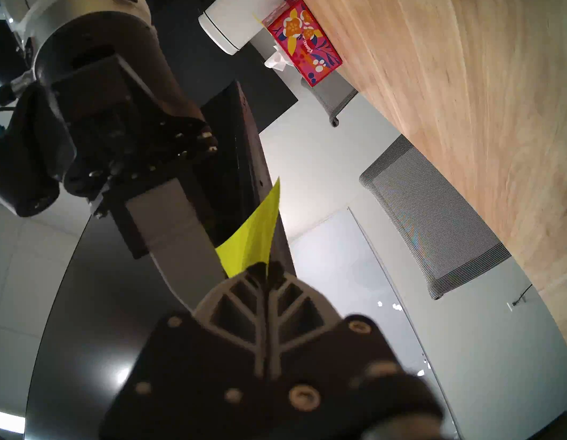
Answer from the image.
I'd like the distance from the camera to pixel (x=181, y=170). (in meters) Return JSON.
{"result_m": 0.11}
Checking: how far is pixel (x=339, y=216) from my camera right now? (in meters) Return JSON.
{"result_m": 2.81}
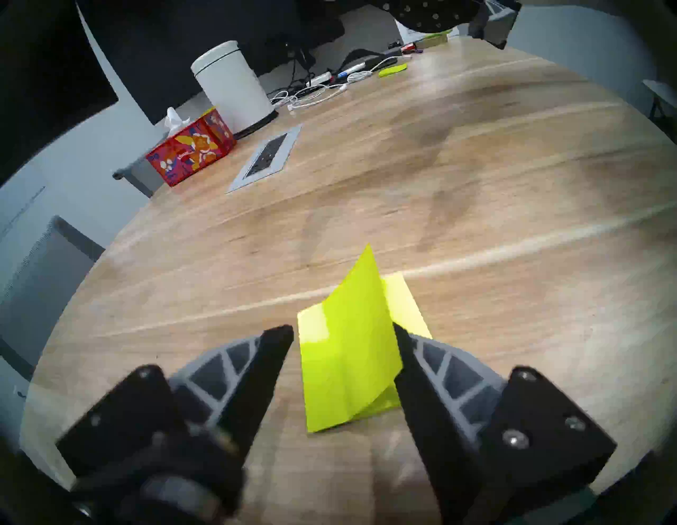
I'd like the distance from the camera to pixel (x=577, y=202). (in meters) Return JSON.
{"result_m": 0.15}
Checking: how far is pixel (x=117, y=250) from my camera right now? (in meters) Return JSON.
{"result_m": 0.55}
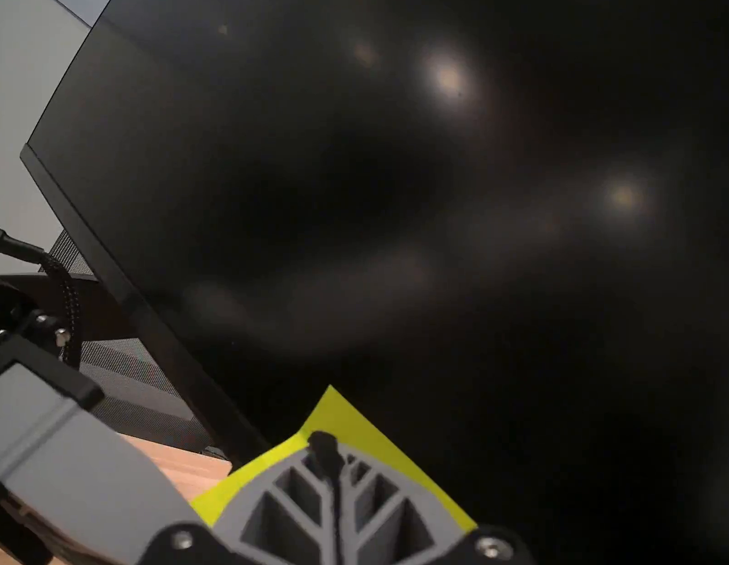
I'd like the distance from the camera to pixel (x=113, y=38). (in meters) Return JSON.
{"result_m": 0.29}
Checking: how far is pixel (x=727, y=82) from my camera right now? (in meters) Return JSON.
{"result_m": 0.10}
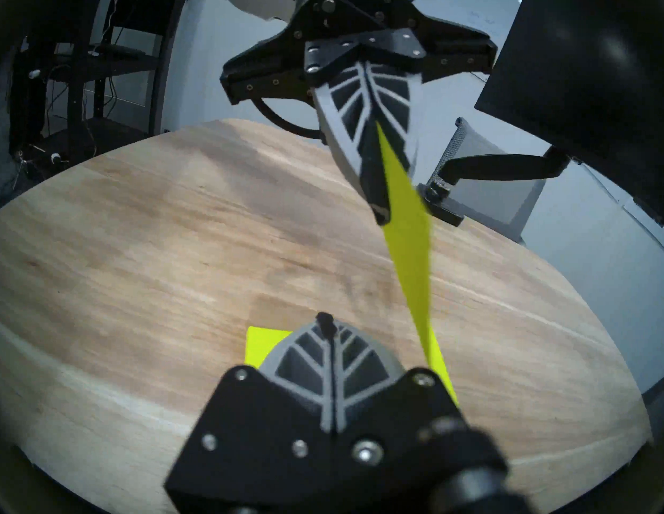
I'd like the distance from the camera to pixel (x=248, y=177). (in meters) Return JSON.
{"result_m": 0.30}
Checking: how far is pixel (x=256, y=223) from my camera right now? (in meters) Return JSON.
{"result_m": 0.24}
